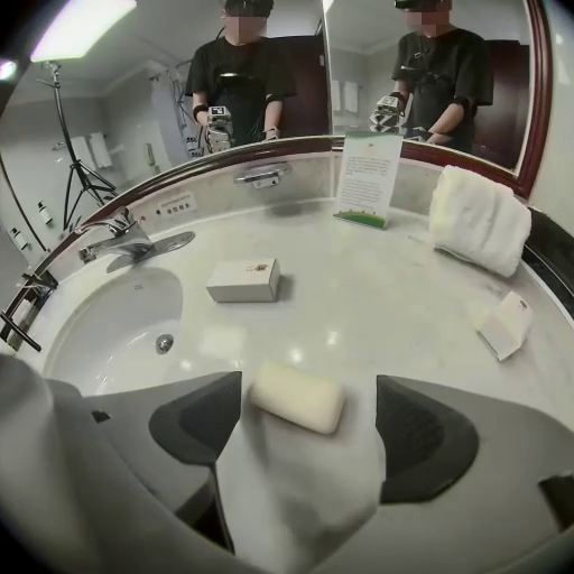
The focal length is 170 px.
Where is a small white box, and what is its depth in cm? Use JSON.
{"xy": [242, 281], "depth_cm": 15.0}
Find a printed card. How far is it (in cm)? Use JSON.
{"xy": [369, 178], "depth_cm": 22.3}
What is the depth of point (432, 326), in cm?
12.9
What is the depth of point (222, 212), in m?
0.346
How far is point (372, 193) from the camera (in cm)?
23.1
